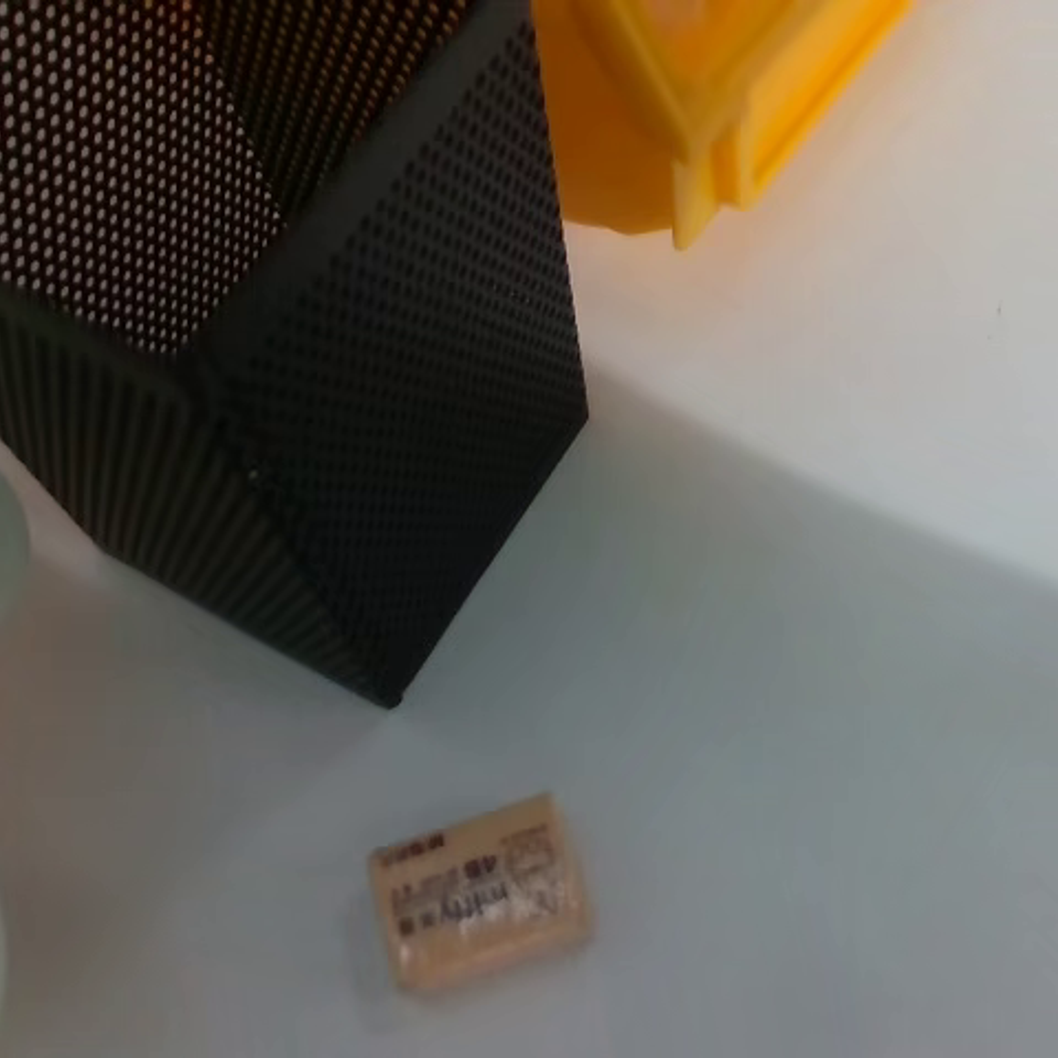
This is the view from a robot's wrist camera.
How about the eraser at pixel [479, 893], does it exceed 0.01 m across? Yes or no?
yes

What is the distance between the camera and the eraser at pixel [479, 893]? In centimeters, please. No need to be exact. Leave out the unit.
21

